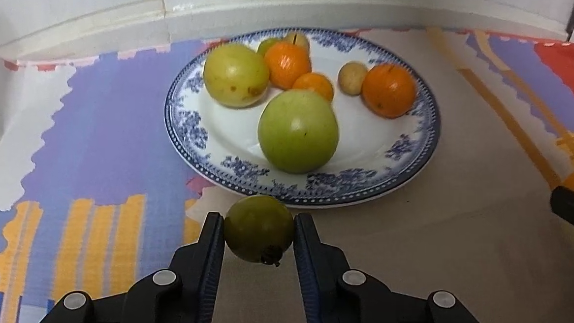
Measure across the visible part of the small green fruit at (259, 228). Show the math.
Physical size ~ 2.5 cm
Endpoints: (254, 262), (264, 195)
Size in the image = sqrt((264 - 254)**2 + (262 - 195)**2) = 68 px
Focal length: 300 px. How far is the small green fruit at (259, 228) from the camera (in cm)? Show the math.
Distance from the camera = focal length * physical size / size in the image = 300 * 2.5 / 68 = 11.0 cm
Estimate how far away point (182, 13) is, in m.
0.29
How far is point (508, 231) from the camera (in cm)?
14.4
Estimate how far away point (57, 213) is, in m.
0.17
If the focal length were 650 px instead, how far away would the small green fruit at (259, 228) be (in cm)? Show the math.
Distance from the camera = focal length * physical size / size in the image = 650 * 2.5 / 68 = 23.9 cm
